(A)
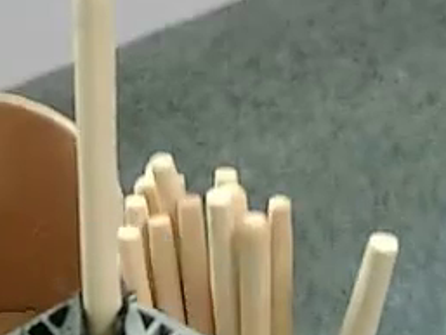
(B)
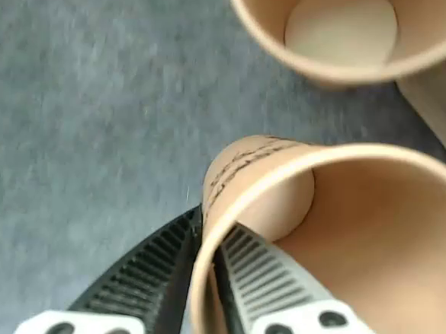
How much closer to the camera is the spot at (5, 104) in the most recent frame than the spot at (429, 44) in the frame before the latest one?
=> 0.25 m
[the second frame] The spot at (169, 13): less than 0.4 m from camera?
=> yes
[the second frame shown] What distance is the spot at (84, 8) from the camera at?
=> 0.20 m
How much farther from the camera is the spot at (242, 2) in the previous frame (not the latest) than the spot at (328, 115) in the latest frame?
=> 0.33 m
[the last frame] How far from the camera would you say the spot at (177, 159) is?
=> 0.20 m
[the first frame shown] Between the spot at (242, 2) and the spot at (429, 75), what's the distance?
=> 0.13 m
